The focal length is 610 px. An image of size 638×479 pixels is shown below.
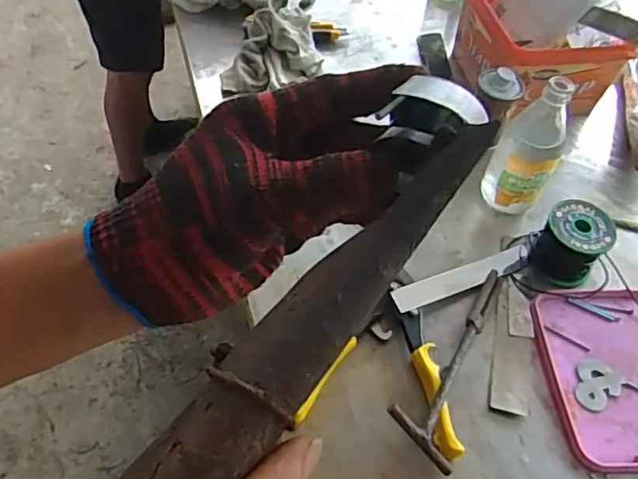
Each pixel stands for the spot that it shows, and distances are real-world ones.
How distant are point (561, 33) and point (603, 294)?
1.114ft

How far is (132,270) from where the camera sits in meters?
0.263

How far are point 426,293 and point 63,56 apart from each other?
5.826 ft

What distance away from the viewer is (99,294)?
0.276 m

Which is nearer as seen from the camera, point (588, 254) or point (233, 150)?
point (233, 150)

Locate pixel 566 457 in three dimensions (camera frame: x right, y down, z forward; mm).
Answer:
(224, 198, 554)

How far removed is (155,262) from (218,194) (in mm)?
40

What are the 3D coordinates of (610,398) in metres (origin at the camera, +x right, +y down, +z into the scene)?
(0.280, 0.153, 0.587)

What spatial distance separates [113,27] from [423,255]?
2.823 ft

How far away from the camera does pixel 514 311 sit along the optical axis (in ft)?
2.088

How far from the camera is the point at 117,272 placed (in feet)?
0.867

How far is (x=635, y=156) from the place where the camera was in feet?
2.485

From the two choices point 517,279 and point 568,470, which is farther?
point 517,279

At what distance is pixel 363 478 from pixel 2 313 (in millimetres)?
355

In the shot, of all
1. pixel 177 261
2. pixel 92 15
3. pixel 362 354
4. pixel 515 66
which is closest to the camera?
pixel 177 261

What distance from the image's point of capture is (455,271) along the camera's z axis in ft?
2.137

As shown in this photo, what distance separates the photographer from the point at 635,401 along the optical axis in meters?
0.588

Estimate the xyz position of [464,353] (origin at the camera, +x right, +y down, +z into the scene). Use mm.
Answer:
(140, 109, 585)

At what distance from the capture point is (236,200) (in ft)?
0.842

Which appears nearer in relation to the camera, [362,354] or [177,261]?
[177,261]

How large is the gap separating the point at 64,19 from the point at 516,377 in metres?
1.983

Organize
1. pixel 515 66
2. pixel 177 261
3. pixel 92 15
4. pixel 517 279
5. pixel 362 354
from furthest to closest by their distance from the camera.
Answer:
pixel 92 15 → pixel 515 66 → pixel 517 279 → pixel 362 354 → pixel 177 261

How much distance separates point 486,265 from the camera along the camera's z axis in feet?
2.181
